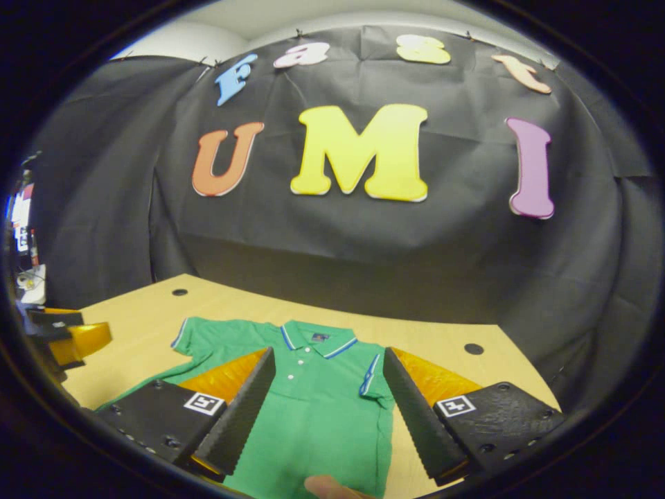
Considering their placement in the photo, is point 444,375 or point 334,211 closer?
point 444,375

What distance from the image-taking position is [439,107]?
0.42 m

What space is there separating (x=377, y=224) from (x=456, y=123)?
0.38 meters

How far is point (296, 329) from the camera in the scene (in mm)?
459

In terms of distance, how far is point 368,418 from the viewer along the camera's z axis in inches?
8.86

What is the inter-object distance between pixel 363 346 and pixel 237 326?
0.924 ft

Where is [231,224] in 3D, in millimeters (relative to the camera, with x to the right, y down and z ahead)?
(-301, -87, 610)

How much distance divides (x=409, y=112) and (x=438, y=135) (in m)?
0.11

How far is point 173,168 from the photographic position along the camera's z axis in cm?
65.9

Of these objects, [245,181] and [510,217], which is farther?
[245,181]

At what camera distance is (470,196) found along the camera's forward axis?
416 millimetres

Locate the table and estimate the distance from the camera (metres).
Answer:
(435, 339), 0.446 metres

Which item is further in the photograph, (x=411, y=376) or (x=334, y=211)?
(x=334, y=211)

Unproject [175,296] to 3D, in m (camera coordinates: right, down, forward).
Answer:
(-0.478, 0.157, 0.535)

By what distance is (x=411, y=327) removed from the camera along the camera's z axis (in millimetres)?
508

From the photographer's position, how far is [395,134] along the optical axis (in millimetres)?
467

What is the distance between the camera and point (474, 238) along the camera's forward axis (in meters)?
0.43

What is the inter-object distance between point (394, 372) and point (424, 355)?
0.36 m
